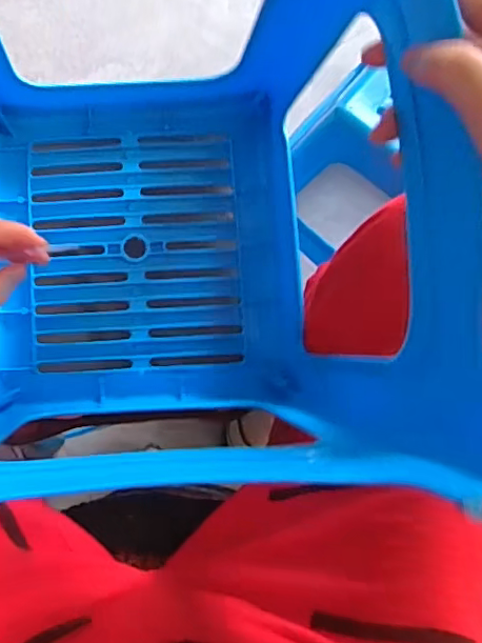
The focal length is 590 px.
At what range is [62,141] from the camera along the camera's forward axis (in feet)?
1.696

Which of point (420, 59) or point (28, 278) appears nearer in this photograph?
point (420, 59)

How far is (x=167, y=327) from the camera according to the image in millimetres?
523

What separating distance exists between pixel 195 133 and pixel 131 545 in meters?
0.384

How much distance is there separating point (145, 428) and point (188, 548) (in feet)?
1.355

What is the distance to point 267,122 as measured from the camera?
1.781ft

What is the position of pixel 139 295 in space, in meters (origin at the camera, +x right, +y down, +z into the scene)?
(-0.095, -0.024, 0.516)

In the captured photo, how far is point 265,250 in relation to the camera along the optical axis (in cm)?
54.6

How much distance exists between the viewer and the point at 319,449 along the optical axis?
339 mm

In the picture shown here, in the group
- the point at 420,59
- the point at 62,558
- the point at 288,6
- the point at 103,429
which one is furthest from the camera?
the point at 103,429

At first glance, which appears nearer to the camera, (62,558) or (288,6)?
(288,6)

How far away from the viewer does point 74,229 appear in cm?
50.5

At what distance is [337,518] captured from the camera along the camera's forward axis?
0.432 meters

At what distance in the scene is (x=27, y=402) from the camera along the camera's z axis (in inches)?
19.69

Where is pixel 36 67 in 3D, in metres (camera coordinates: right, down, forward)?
(-0.334, -0.411, 0.881)

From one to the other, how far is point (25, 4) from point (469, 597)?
0.962 metres

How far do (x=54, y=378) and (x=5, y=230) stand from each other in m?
0.181

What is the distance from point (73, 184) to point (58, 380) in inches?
7.09

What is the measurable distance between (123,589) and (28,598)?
2.82 inches

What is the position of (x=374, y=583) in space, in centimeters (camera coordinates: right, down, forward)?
(8.1, 17.3, 42.4)

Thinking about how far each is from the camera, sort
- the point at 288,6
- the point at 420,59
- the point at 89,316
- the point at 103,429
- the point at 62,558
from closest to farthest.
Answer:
the point at 420,59 < the point at 288,6 < the point at 62,558 < the point at 89,316 < the point at 103,429

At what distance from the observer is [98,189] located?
20.39 inches
